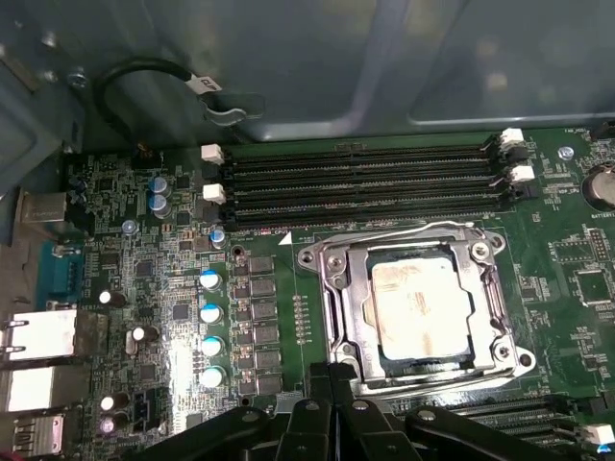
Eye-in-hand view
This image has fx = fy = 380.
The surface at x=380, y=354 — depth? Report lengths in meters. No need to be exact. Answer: 0.17 meters
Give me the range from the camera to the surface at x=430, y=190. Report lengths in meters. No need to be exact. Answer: 0.19 meters
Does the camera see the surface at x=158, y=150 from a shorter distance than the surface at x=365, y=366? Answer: No
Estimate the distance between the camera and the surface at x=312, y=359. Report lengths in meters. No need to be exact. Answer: 0.17 meters
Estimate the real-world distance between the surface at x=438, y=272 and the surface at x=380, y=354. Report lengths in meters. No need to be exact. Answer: 0.05 meters
